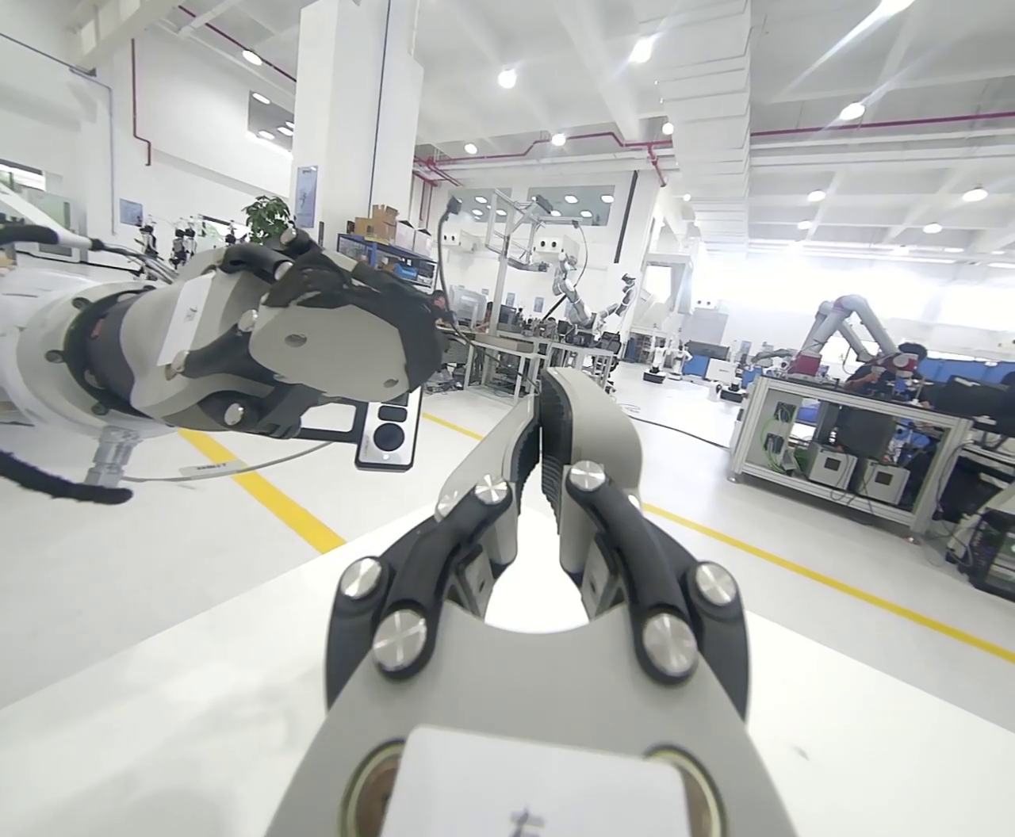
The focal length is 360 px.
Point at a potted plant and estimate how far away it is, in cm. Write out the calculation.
Location: (267, 212)
Edges: (247, 225), (289, 211)
Apparent size = √((289 − 247)² + (225 − 211)²) = 44 px
Real size ≈ 52.4 cm
Distance = focal length × real size / apparent size = 360 × 52.4 / 44 = 428.7 cm
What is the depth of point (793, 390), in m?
2.852
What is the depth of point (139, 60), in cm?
474.9
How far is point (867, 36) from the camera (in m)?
3.707
